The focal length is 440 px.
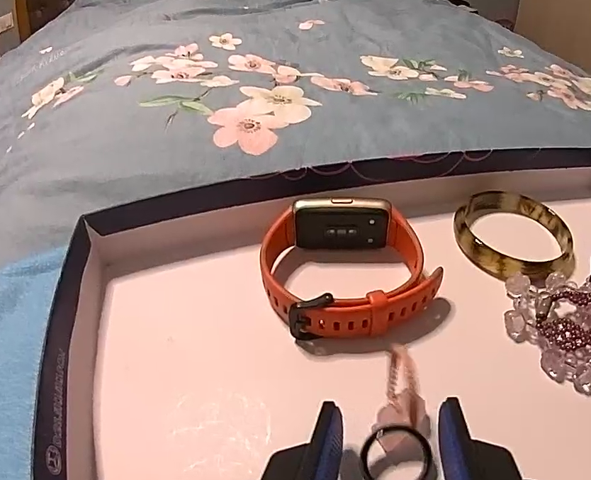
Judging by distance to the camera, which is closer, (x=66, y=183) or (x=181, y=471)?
(x=181, y=471)

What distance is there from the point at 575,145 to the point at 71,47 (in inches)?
38.81

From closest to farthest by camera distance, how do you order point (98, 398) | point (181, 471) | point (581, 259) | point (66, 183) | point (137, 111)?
point (181, 471) → point (98, 398) → point (581, 259) → point (66, 183) → point (137, 111)

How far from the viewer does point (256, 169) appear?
385 mm

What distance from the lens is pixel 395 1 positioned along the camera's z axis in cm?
118.9

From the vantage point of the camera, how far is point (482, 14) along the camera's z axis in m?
2.138

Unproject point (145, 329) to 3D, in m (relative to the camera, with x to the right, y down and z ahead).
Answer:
(-0.064, 0.035, 0.172)

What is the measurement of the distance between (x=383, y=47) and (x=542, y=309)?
0.793 m

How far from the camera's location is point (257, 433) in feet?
0.441

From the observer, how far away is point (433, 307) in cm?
17.0

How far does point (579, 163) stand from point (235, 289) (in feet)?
0.691

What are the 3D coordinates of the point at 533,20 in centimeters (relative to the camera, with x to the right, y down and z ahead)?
(124.8, -131.1, 198.5)

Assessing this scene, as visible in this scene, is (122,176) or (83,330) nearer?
(83,330)

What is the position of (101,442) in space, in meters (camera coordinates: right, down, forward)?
(-0.073, 0.068, 0.134)

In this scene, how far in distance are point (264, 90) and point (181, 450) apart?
1.444ft

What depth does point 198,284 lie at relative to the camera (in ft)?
0.621

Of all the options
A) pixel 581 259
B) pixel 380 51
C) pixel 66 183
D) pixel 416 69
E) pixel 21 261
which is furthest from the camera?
pixel 380 51

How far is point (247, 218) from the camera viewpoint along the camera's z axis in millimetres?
203

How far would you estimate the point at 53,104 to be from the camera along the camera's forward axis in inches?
21.56

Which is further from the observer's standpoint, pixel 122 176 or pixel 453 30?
pixel 453 30

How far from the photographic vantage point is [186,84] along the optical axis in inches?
19.46

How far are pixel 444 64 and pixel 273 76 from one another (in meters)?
0.363

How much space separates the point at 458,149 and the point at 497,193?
8.33 inches
